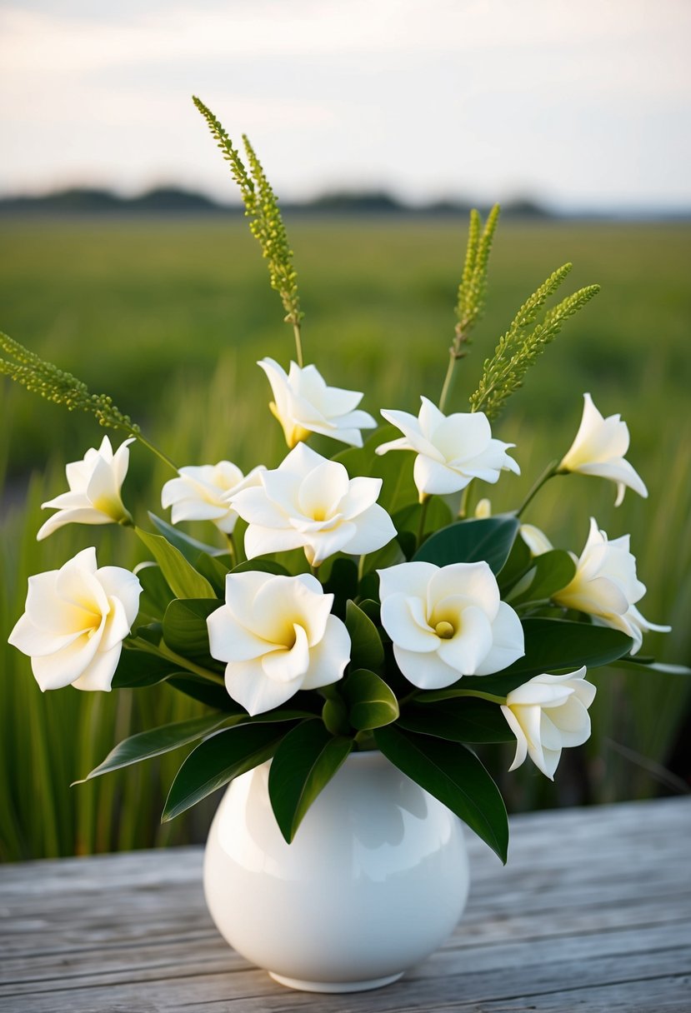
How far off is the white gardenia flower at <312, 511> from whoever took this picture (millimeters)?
That's 811 mm.
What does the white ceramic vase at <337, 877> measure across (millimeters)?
Close to 162 mm.
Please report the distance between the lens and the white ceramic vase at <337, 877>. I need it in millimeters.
About 884 mm.
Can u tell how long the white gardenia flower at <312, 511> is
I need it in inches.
Roughly 3.4 in at its longest.
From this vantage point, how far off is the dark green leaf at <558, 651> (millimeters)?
865 mm or so.
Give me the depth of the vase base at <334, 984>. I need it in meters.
Its depth is about 0.933 m.
